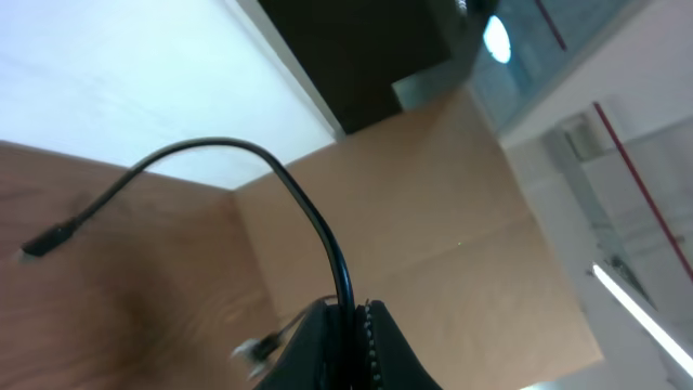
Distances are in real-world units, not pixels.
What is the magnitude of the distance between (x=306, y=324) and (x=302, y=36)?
1.909 feet

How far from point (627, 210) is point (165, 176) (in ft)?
11.548

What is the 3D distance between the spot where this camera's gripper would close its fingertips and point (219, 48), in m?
0.469

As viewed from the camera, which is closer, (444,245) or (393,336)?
(393,336)

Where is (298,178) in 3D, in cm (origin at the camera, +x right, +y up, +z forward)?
(-15.2, 5.3, 105.7)

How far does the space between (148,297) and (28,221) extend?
212mm

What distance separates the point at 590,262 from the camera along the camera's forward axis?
10.214 ft

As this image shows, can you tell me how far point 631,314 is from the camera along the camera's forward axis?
2998 millimetres

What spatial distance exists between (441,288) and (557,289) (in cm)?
29.7

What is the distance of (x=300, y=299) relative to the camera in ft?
3.357

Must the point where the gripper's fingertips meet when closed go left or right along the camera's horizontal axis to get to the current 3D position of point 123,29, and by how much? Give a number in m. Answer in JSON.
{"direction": "left", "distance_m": 0.243}

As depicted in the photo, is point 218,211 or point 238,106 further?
point 218,211

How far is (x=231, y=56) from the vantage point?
19.35 inches

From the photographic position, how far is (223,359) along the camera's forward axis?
71.5cm

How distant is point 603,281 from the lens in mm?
3011

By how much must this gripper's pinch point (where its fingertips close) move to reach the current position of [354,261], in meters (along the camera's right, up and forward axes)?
(0.017, -0.154, 0.910)

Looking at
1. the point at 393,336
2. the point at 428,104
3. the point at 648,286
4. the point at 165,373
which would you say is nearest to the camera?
the point at 393,336

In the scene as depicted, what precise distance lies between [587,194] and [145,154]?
11.359 ft

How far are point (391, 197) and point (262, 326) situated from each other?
19.35 inches

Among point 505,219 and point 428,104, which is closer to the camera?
point 505,219

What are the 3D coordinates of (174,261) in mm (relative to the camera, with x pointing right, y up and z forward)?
(-346, -131, 695)

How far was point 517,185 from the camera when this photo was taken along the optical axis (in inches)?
37.68

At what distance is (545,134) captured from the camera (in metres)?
3.290

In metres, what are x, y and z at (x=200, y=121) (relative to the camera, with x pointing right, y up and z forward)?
(-0.262, 0.131, 0.620)

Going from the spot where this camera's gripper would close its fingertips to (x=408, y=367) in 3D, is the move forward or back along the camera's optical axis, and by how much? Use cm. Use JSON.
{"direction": "back", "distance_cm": 3.5}

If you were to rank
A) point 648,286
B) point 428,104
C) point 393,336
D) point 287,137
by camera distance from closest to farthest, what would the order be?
point 393,336 < point 287,137 < point 428,104 < point 648,286

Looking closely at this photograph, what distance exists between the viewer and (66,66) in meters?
0.392
